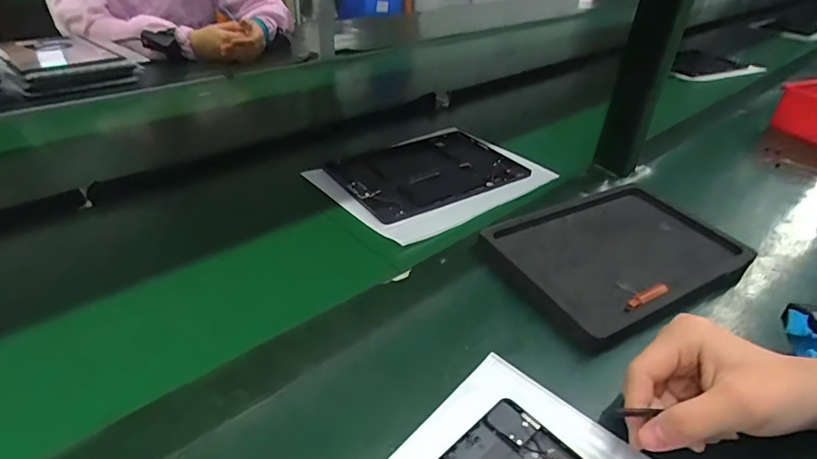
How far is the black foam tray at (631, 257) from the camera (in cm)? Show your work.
Opposite edges: (481, 232), (756, 255)
Real span ≈ 28.0 cm
Span in the image = √((756 - 481)² + (255 - 232)²) = 276 px
Focal length ≈ 470 px
Depth = focal length × real span / span in the image = 470 × 28.0 / 276 = 47.7 cm
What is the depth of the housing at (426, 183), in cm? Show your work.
Opposite edges: (323, 168), (529, 174)
Real span ≈ 27.7 cm
Span in the image = √((529 - 323)² + (174 - 168)²) = 206 px
Depth = focal length × real span / span in the image = 470 × 27.7 / 206 = 63.2 cm
